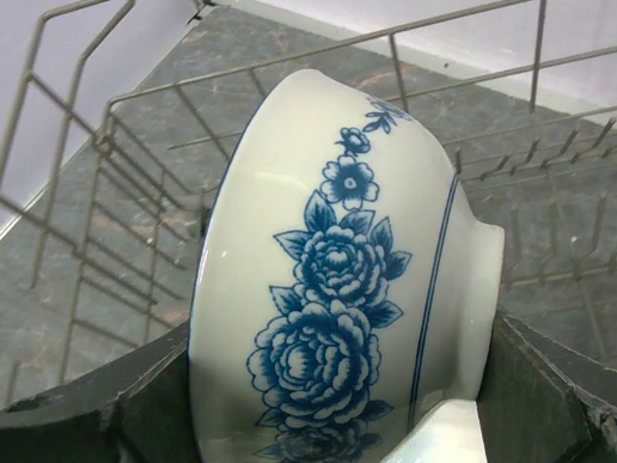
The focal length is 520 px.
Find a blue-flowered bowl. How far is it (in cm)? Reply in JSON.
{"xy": [344, 299], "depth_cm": 9.9}
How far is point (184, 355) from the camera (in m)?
0.099
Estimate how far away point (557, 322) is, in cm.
41.1
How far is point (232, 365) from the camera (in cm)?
9.8
